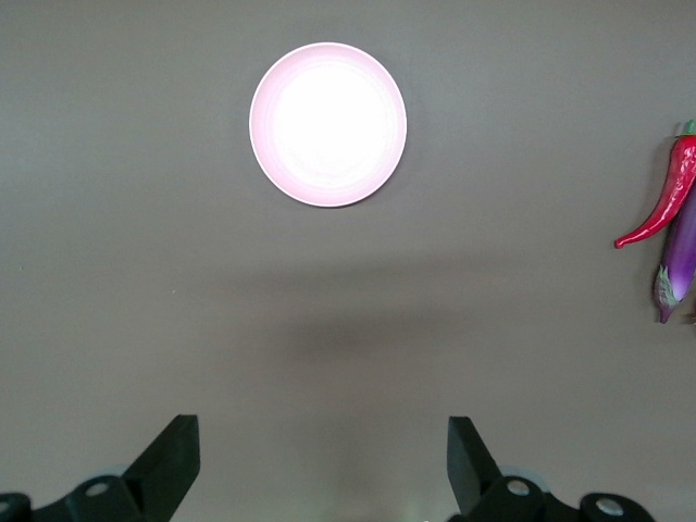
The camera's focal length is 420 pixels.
Query: Checking: how far is the pink plate seen at (327, 122) from the spot at pixel (148, 481)? Tell me briefly.
Result: About 488 mm apart.
Query: Which is the more faraway one, the spot at pixel (284, 415) or the chili seen at (663, 200)? Tell me briefly.
Result: That's the spot at pixel (284, 415).
Query: distance camera the pink plate seen at (327, 122)
Tell me briefly.
Result: 537 mm from the camera.
Query: Quick check: how far is the eggplant seen at (676, 262) from the chili seen at (663, 200)? Tell me briefly.
Result: Somewhere around 82 mm.
Query: Need to know the nearer one: the spot at pixel (293, 456) or the eggplant seen at (676, 262). Tell me briefly.
Result: The eggplant seen at (676, 262) is closest.
Query: What's the depth of the spot at pixel (669, 91) in this frame? Tell me briefly.
Result: 525 mm.
Query: What's the depth to the spot at pixel (184, 101)? Tell me briefly.
Result: Depth: 545 mm.
Query: I'd like the distance from the camera to the spot at pixel (649, 398). Tell me briefly.
Result: Roughly 612 mm from the viewpoint.
